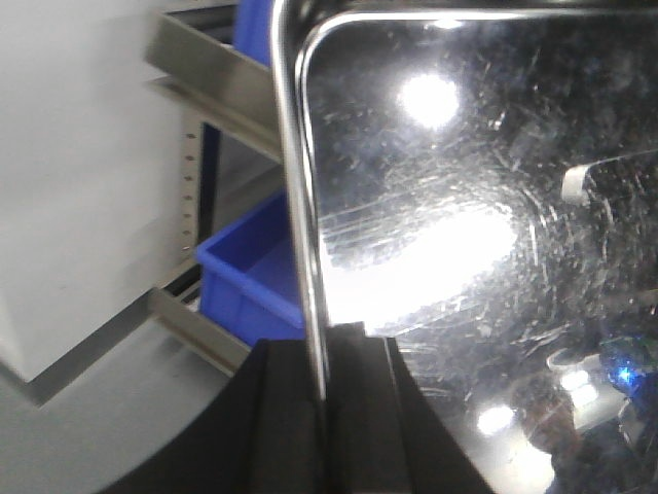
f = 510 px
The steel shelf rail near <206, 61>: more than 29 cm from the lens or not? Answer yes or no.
yes
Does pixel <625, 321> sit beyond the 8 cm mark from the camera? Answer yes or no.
yes
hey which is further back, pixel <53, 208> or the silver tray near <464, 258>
pixel <53, 208>
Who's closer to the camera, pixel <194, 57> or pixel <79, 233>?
pixel <194, 57>
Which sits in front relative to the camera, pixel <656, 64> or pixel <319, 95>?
pixel <319, 95>
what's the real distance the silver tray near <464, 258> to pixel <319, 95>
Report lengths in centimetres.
6.6 cm
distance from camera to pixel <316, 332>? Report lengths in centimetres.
10.6 cm
